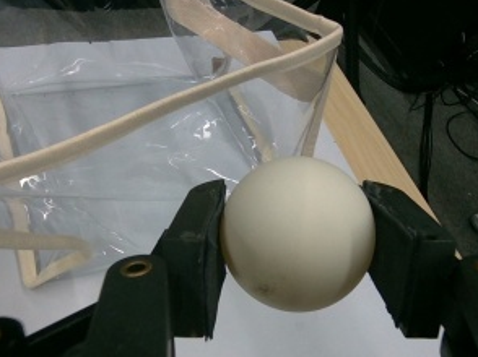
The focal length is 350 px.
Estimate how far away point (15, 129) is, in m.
0.34
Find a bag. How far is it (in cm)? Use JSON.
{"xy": [134, 99], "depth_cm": 39.1}
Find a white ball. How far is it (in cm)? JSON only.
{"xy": [296, 234], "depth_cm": 7.8}
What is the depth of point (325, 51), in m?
0.20
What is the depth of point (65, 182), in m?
0.33
